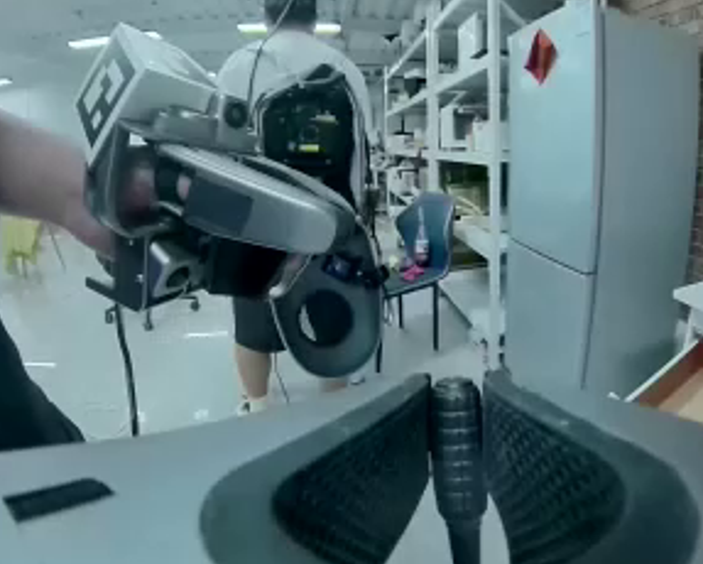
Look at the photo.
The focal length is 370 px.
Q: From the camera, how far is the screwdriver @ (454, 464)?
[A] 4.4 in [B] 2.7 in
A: [A]
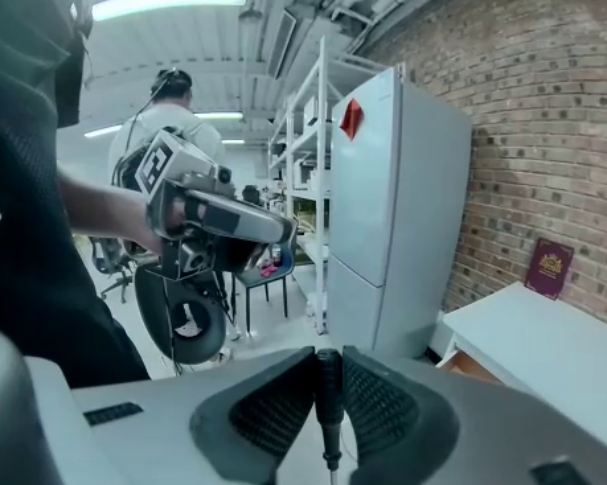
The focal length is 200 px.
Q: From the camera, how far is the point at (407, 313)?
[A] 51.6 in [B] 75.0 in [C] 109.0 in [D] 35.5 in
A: [D]
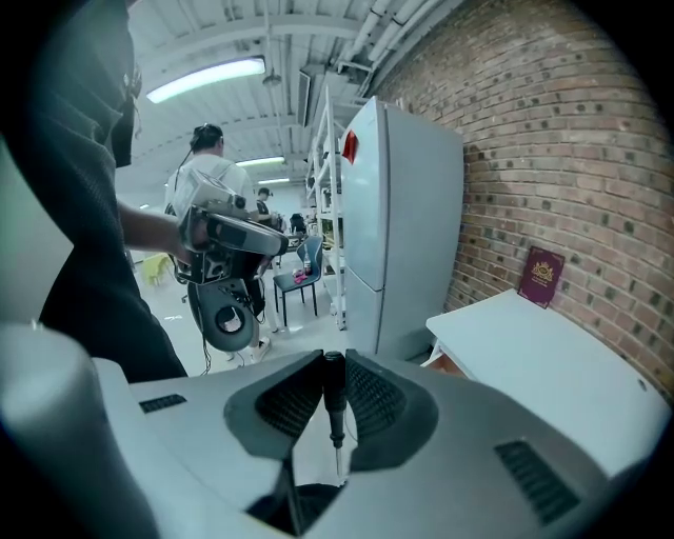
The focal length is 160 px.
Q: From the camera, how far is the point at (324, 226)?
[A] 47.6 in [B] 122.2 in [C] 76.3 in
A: [C]
